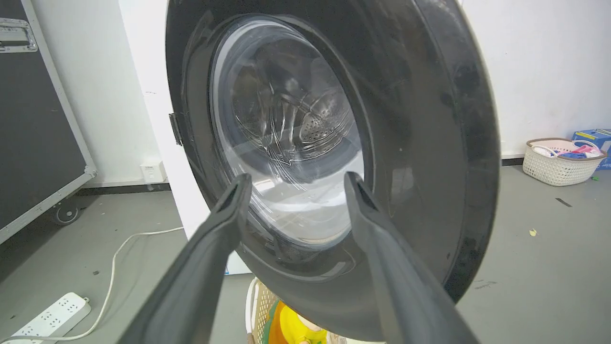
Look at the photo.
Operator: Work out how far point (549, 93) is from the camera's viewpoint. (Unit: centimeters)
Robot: 103.1 centimeters
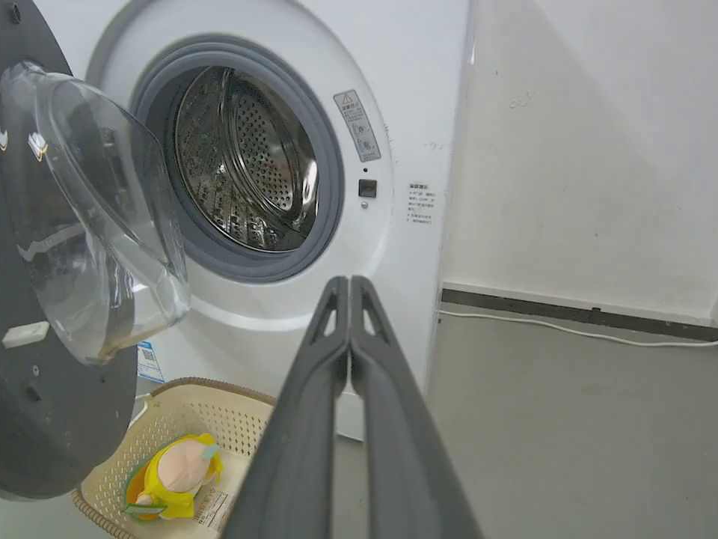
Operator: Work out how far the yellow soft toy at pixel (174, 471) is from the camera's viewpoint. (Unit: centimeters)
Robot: 47.3 centimeters
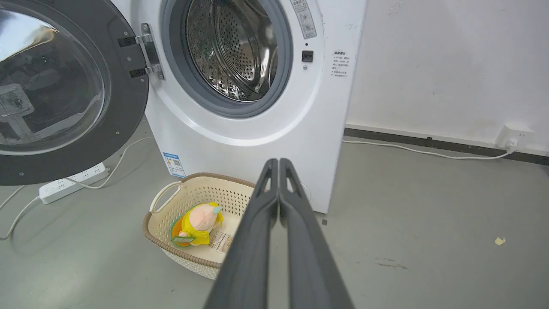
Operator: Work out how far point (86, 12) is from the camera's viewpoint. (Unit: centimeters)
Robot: 41.4 centimeters
